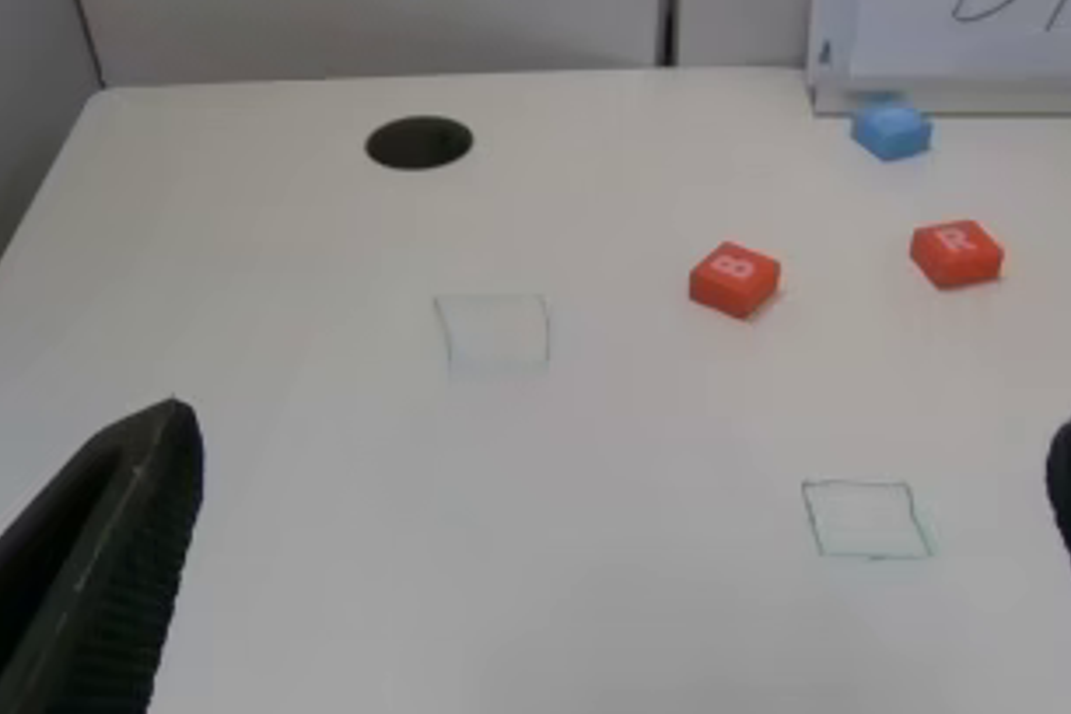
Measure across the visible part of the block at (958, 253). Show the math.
Physical span ≈ 3.6 cm
Edge pixels: (915, 261), (998, 247)
Span in the image = √((998 − 915)² + (261 − 247)²) = 84 px
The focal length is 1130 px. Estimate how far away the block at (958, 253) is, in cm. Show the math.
Depth = focal length × physical span / span in the image = 1130 × 3.6 / 84 = 48.4 cm
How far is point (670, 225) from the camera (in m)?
0.56
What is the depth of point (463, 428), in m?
0.46
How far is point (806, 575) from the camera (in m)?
0.40
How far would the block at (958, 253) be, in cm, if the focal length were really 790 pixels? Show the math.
Depth = focal length × physical span / span in the image = 790 × 3.6 / 84 = 33.9 cm
